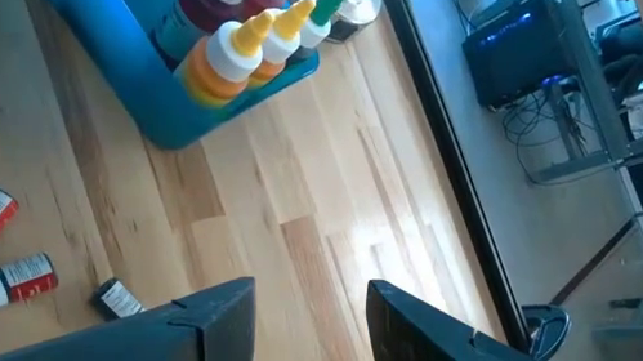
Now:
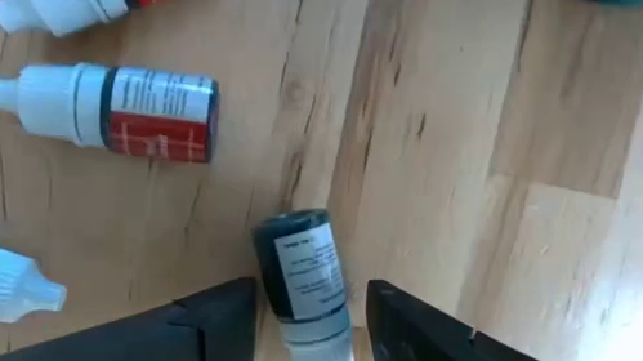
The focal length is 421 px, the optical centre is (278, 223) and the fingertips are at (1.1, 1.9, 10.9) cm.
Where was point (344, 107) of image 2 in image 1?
[98, 233]
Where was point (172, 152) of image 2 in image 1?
[42, 289]
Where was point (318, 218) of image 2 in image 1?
[113, 280]
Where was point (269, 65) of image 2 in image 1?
[57, 233]
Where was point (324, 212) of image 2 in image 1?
[114, 277]
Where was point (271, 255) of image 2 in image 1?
[102, 303]
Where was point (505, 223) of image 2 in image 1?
[189, 245]
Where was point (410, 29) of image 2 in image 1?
[108, 190]
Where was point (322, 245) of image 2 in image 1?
[120, 288]
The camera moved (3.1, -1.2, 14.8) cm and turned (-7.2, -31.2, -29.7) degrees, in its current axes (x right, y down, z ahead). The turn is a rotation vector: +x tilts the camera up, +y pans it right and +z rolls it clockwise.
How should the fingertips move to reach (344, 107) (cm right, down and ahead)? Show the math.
Match in image 1: (98, 233)
Lens distortion: small
With the camera's turn undone = (98, 233) rotated by (7.2, 31.2, 29.7) degrees = (358, 154)
Shift in y = 154 - 107 = 47 px
Pixels from centre = 154 - 223 = -69 px
Depth = (focal length · move down - pixels from centre · move ahead) / shift = (421 · (-1.2) - (-69) · 14.8) / 47 = (-505.2 - (-1021.2)) / 47 = 516 / 47 = 11.0 cm
Right of the camera = (x - centre x) · depth / focal length = (344 - 278) · 11.0 / 421 = 1.7 cm
Down from the camera = (y - centre y) · depth / focal length = (107 - 223) · 11.0 / 421 = -3.0 cm
From the fingertips = (right, down, depth) - fingertips = (1.7, -3.0, 11.0) - (1.1, 1.9, 10.9) = (0.6, -4.9, 0.1) cm
Between the fingers? no
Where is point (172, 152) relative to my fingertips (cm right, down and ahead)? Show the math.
Match in image 1: (42, 289)
Lens distortion: small
With the camera's turn undone = (42, 289) rotated by (7.2, 31.2, 29.7) degrees = (295, 177)
Shift in x = 295 - 172 = 123 px
Pixels from centre = 295 - 278 = 17 px
Depth = (focal length · move right - pixels from centre · move ahead) / shift = (421 · 3.1 - 17 · 14.8) / 123 = (1305.1 - 251.6) / 123 = 1053.5 / 123 = 8.6 cm
Right of the camera = (x - centre x) · depth / focal length = (172 - 278) · 8.6 / 421 = -2.2 cm
Down from the camera = (y - centre y) · depth / focal length = (152 - 223) · 8.6 / 421 = -1.5 cm
From the fingertips = (right, down, depth) - fingertips = (-2.2, -1.5, 8.6) - (1.1, 1.9, 10.9) = (-3.3, -3.4, -2.3) cm
Between the fingers? no
